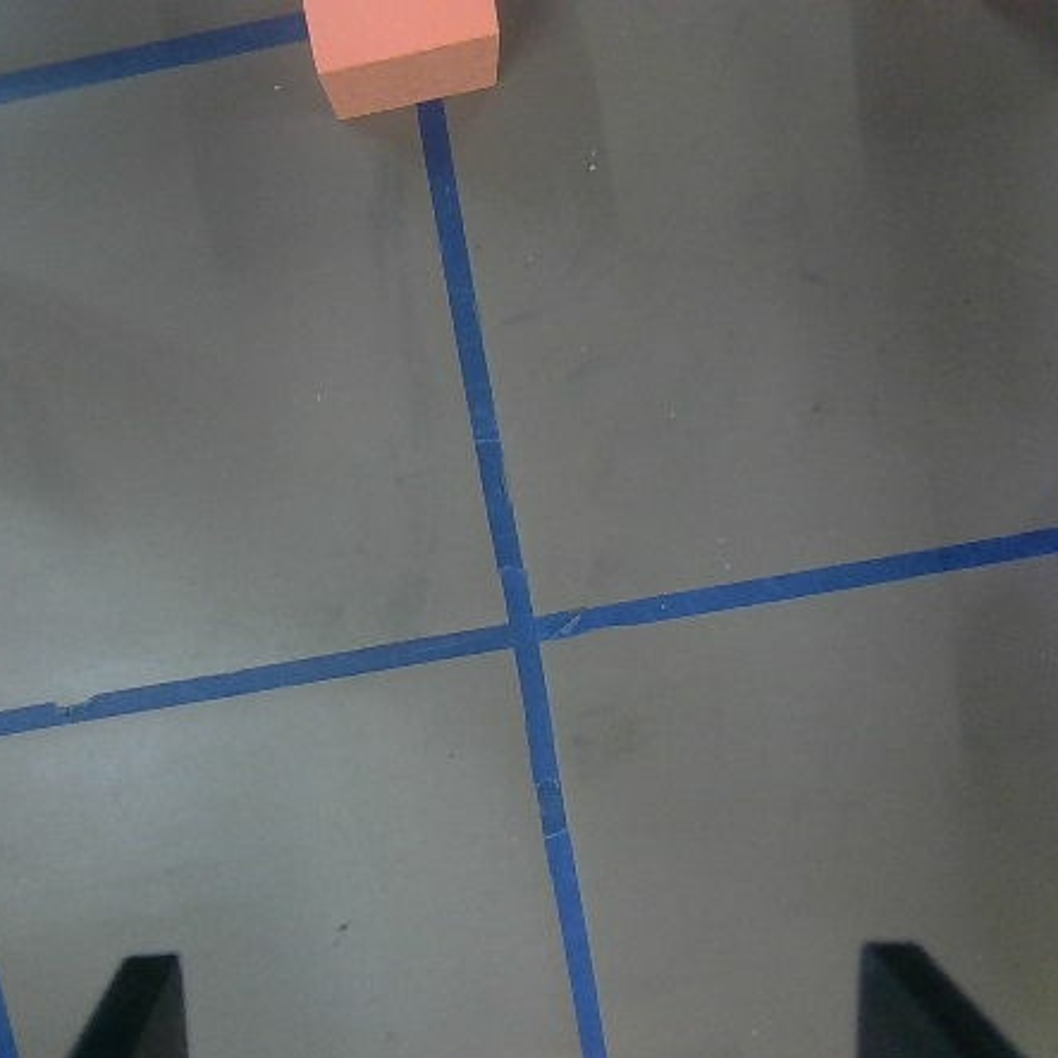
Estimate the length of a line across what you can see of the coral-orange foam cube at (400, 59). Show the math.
Physical size ≈ 6.2 cm
Edges: (316, 59), (495, 59)
Size in the image = 495 - 316 = 179 px
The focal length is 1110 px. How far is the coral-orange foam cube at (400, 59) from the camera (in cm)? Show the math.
Depth = focal length · physical size / size in the image = 1110 · 6.2 / 179 = 38.4 cm
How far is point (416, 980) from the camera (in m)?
0.458
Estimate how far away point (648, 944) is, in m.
0.452
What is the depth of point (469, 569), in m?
0.432
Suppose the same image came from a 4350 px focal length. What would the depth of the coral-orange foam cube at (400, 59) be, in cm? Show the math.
Depth = focal length · physical size / size in the image = 4350 · 6.2 / 179 = 150.7 cm
